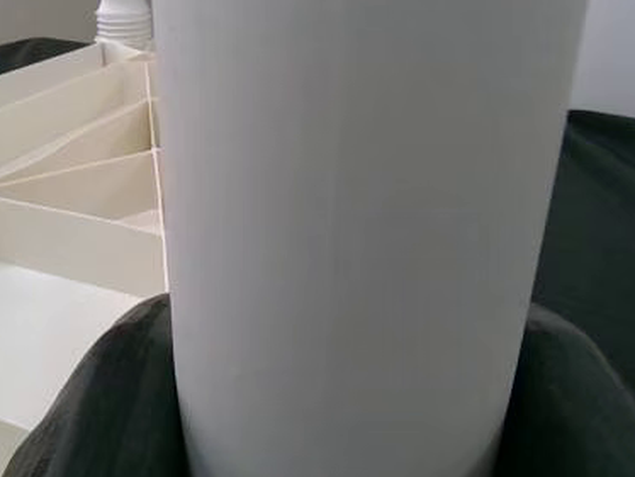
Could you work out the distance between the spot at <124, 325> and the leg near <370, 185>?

Just about 0.036 m.

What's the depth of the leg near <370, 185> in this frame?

Estimated at 0.054 m.

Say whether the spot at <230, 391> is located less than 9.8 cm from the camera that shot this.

Yes

